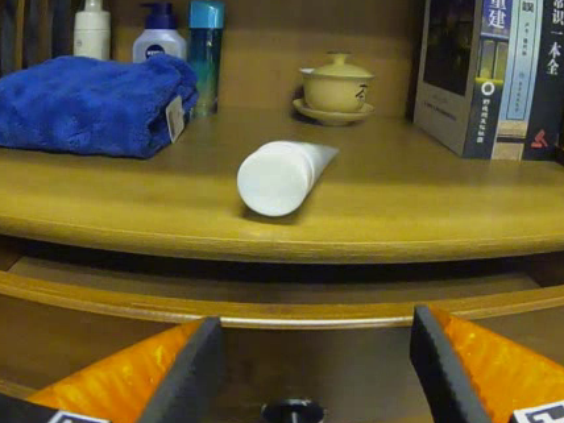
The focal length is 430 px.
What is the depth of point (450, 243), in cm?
21.7
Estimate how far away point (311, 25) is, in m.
0.536
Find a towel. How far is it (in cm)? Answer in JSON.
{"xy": [75, 104], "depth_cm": 29.2}
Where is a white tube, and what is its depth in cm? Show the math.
Location: (281, 170)
Edges: (254, 150), (310, 190)
Size in the image = sqrt((310 - 254)**2 + (190 - 150)**2) = 69 px
Real size ~ 3.7 cm
Distance = focal length * real size / size in the image = 430 * 3.7 / 69 = 23.1 cm
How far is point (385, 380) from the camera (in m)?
0.142
